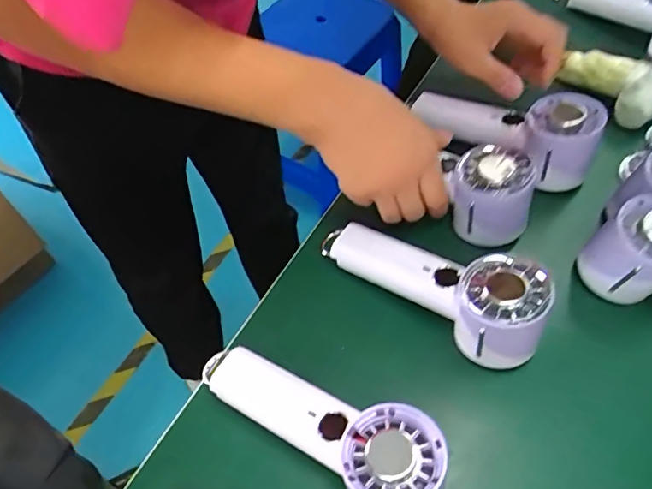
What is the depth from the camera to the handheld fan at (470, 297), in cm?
42.6
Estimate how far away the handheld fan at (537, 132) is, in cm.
51.9
